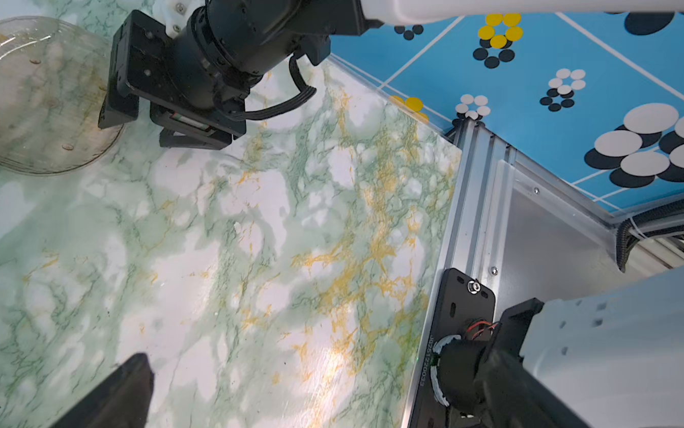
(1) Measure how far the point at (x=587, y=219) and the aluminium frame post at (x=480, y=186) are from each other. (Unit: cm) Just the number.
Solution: 20.7
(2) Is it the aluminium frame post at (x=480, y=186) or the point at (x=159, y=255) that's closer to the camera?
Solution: point at (x=159, y=255)
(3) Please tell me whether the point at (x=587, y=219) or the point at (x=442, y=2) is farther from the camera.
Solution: point at (x=587, y=219)
